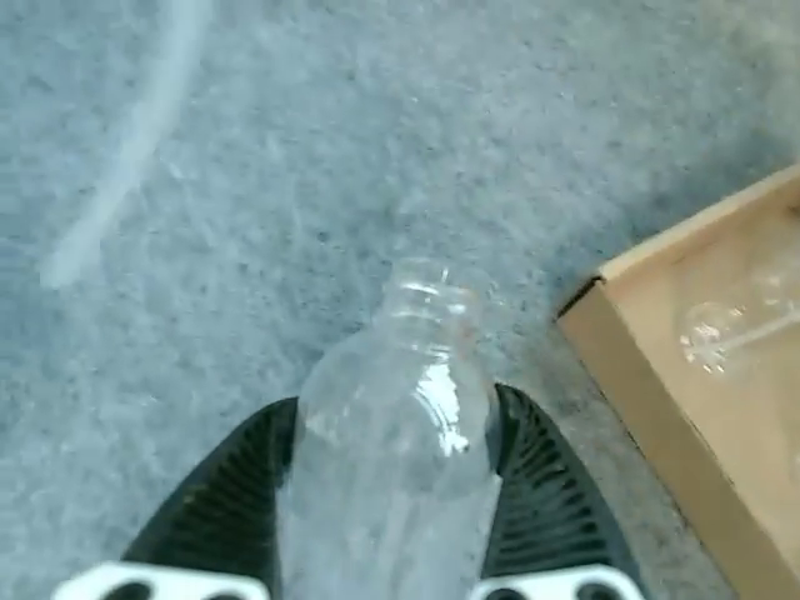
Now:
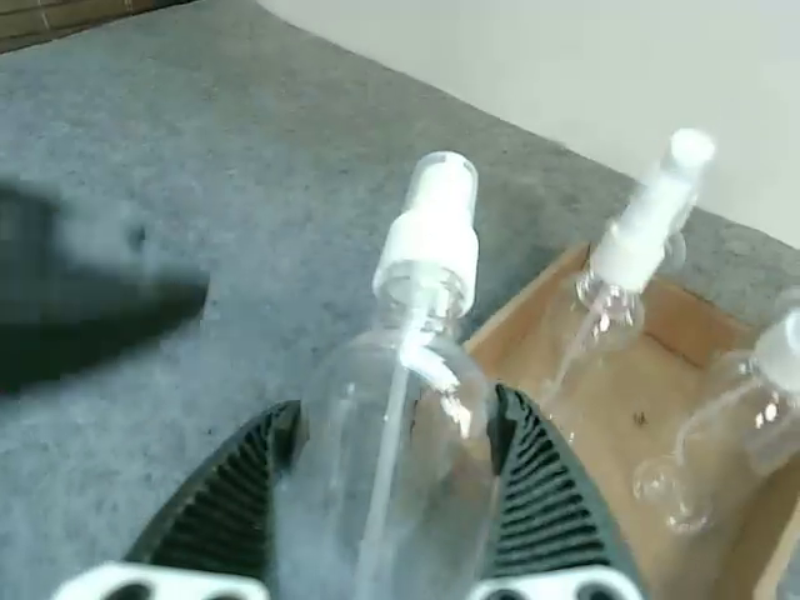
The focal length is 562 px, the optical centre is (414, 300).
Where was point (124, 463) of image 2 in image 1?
[219, 241]
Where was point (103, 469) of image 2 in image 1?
[194, 241]
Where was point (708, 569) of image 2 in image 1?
out of view
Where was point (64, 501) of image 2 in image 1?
[145, 265]
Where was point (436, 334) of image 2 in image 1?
moved
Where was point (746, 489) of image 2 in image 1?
out of view
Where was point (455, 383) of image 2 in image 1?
moved
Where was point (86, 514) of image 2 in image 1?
[168, 287]
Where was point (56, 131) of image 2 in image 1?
out of view
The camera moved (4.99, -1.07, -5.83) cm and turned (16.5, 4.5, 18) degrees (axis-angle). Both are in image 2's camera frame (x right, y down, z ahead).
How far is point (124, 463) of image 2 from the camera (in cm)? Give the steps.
In image 1: (219, 241)
Lens distortion: small
Corrected for the turn = (219, 241) rotated by (-16.5, -4.5, -18) degrees = (179, 477)
Parallax in x = 179 − 124 = 55 px
Pixels from centre = 179 − 414 = -235 px
Depth = (focal length × move right − pixels from centre × move ahead) ÷ parallax = (562 × 4.99 − (-235) × (-5.83)) ÷ 55 = (2804.38 − 1370.05) ÷ 55 = 1434.33 ÷ 55 = 26.1 cm
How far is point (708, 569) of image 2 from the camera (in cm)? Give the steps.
In image 1: out of view, so can't triangulate
Depth ≈ 25.2 cm
